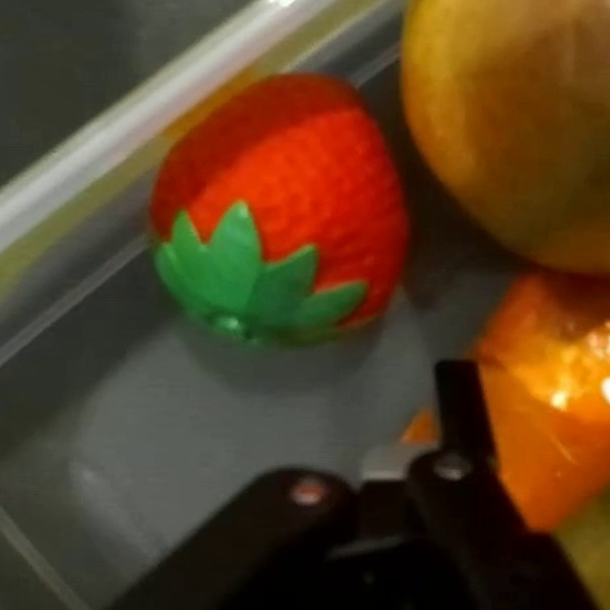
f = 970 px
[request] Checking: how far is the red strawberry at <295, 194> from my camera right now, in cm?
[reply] 15.1 cm
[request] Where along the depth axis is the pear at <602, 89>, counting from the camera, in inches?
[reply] 5.2 in
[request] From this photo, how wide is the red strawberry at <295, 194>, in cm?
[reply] 4.2 cm
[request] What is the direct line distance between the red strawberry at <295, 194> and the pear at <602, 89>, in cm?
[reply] 4.9 cm
